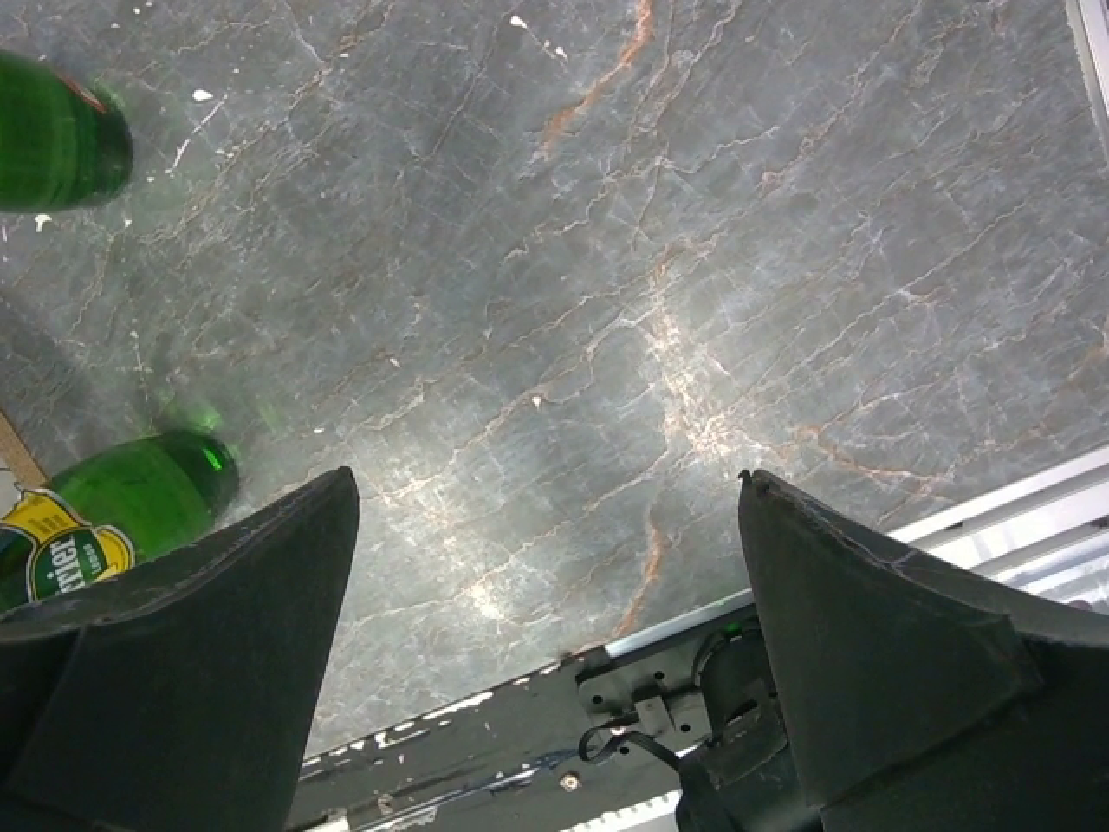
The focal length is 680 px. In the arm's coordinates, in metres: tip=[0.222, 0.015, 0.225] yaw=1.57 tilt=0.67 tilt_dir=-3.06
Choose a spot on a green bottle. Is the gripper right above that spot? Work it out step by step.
Green bottle: pixel (63, 137)
Going straight down, the gripper lands at: (573, 361)
Error right in the image ≈ -0.220 m
Error up in the image ≈ 0.103 m
Image right, in the arm's axes = (cos(yaw), sin(yaw)) = (cos(1.57), sin(1.57)) = (0.001, 1.000)
Image up, in the arm's axes = (-sin(yaw), cos(yaw)) = (-1.000, 0.001)
Move = error right × image right + error up × image up = -0.220 × (0.001, 1.000) + 0.103 × (-1.000, 0.001) = (-0.103, -0.220) m
Target = tip + move = (0.222, 0.015) + (-0.103, -0.220) = (0.119, -0.205) m
Distance to move = √((-0.103)² + (-0.220)²) = 0.243 m
Lined up (within 0.02 m)? 0.243 ≥ 0.02, so no
